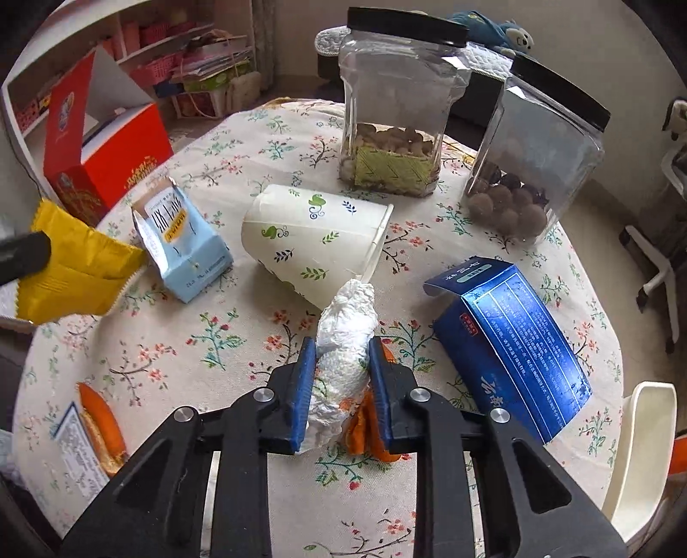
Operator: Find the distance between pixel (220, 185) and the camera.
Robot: 23.3 cm
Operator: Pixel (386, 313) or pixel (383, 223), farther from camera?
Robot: Pixel (386, 313)
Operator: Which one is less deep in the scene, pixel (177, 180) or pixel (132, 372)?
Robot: Pixel (132, 372)
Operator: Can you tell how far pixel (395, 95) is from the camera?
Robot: 15.3 cm
